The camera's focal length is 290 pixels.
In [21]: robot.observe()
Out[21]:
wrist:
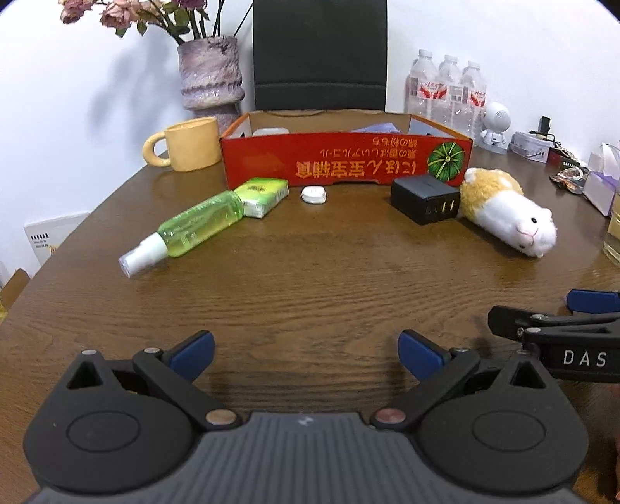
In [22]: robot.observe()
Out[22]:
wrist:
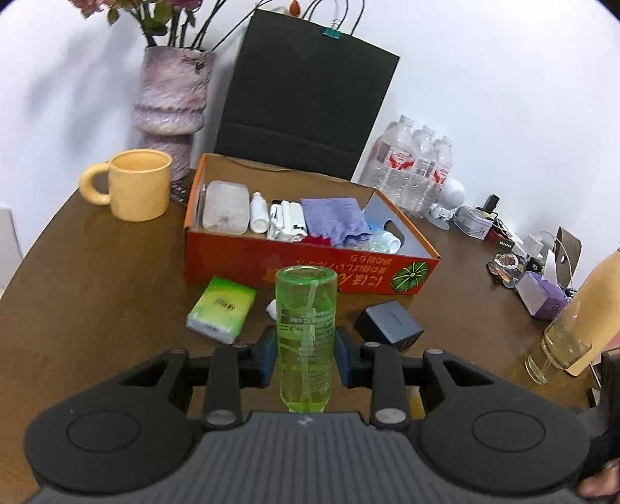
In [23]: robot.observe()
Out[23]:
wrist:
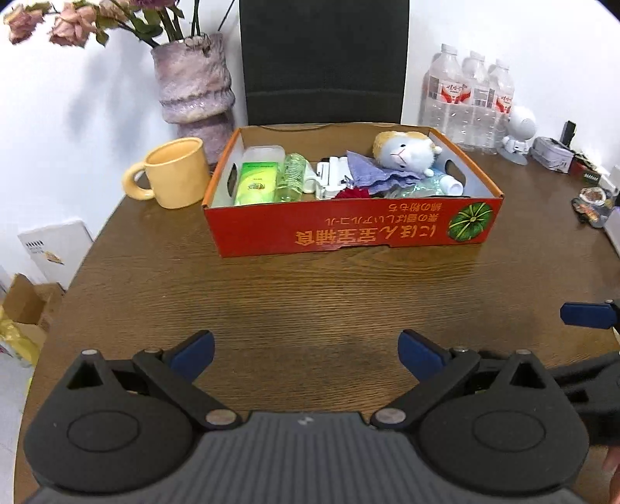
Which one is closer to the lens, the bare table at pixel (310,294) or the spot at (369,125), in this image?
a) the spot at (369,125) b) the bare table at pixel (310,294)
b) the bare table at pixel (310,294)
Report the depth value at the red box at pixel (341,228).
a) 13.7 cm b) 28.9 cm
b) 28.9 cm
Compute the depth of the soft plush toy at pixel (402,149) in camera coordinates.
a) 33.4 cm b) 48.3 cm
a) 33.4 cm
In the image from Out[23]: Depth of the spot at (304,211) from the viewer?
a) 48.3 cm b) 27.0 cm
b) 27.0 cm
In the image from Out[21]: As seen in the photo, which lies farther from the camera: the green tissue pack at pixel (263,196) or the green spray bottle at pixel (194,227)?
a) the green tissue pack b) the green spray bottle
a) the green tissue pack
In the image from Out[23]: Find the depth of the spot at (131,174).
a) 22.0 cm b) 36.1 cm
b) 36.1 cm
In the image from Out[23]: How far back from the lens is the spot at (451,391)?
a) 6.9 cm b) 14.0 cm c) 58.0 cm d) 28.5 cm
a) 6.9 cm
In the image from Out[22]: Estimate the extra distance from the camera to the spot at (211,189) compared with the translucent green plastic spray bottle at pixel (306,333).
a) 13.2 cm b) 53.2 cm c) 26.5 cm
c) 26.5 cm
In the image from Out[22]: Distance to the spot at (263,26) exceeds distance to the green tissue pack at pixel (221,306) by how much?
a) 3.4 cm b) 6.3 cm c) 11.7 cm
b) 6.3 cm
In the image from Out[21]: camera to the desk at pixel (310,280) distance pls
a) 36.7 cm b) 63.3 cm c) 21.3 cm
c) 21.3 cm
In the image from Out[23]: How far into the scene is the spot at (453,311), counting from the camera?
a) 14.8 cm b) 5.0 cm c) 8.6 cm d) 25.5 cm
d) 25.5 cm
